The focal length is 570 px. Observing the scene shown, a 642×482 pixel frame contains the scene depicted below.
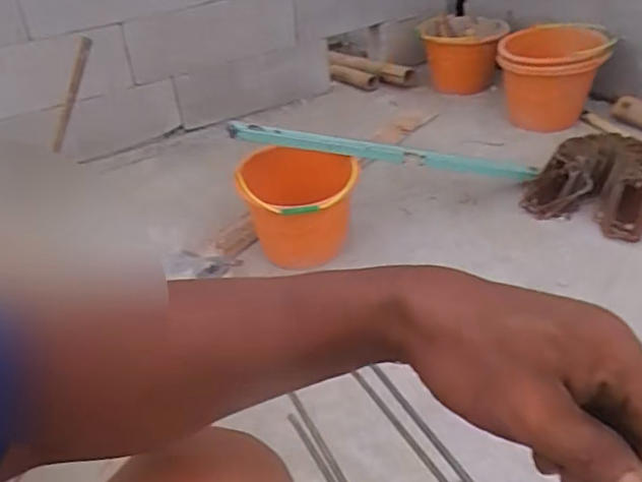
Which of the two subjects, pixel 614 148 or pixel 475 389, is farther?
pixel 614 148

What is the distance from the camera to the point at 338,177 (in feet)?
4.74

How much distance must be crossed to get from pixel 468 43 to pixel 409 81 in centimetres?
31.5

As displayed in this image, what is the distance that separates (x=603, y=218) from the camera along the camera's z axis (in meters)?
1.43

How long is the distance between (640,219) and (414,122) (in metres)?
1.08

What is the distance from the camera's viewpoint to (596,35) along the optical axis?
1.70 m

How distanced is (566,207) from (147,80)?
1.54 m

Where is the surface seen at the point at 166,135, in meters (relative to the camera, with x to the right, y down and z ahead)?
(-0.623, -0.423, 2.251)

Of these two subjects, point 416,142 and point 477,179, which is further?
point 416,142

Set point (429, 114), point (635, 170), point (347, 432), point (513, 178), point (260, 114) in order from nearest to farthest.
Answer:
1. point (347, 432)
2. point (635, 170)
3. point (513, 178)
4. point (429, 114)
5. point (260, 114)

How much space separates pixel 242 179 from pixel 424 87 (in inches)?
40.50

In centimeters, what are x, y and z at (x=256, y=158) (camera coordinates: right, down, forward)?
(-17.1, -21.9, 149.0)

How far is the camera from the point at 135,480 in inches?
13.27

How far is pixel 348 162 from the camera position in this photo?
139.1 cm

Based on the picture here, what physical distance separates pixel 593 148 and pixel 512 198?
0.23m

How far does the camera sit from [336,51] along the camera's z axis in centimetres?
239.8

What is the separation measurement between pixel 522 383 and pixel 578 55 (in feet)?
5.94

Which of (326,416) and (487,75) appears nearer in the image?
(326,416)

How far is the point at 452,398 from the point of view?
23.1 cm

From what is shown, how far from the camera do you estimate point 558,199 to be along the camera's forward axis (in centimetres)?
147.3

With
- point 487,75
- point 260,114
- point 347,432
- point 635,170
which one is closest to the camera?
point 347,432

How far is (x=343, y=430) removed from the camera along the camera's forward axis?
96.4 centimetres

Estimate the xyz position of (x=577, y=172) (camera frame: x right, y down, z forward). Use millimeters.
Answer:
(638, -171, 1434)
